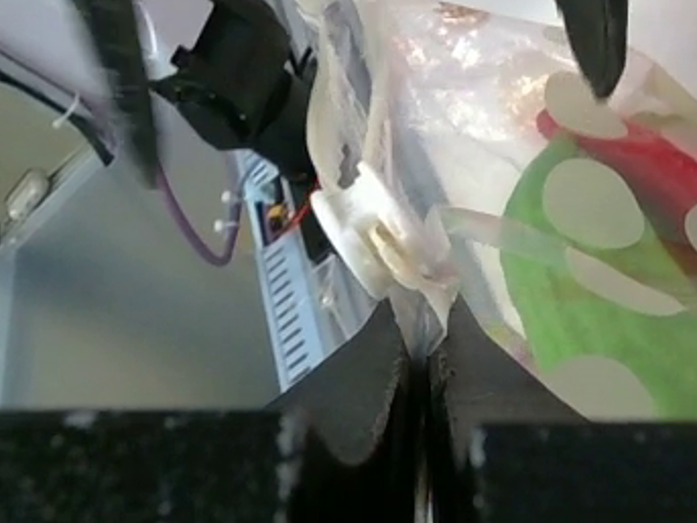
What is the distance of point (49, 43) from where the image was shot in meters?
0.781

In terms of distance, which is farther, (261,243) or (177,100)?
(261,243)

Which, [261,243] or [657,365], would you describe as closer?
[657,365]

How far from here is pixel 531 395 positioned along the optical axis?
0.286ft

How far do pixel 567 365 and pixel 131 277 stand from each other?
600mm

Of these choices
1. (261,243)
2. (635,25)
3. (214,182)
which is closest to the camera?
(635,25)

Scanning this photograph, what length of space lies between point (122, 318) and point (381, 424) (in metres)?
0.651

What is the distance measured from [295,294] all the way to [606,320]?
392mm

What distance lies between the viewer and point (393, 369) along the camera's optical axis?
96 mm

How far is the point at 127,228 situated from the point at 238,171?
0.152 meters

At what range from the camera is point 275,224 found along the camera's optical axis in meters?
0.602

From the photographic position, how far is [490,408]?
3.28 inches

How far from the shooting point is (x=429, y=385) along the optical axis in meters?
0.097

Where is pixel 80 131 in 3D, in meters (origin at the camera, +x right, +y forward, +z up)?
(-0.270, 0.823, 0.133)

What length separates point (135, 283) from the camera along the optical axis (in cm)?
70.9

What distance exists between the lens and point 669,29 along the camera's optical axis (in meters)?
0.419

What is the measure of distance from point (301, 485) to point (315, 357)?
1.567 feet

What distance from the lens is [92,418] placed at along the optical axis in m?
0.037

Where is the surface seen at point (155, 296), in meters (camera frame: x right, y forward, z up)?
(-0.158, 0.677, -0.027)

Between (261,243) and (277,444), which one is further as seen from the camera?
(261,243)

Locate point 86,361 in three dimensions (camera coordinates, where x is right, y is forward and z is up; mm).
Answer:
(-222, 709, -84)

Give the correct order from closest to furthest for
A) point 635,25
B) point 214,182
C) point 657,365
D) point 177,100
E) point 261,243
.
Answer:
point 657,365, point 635,25, point 177,100, point 261,243, point 214,182

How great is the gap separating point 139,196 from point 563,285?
25.70 inches
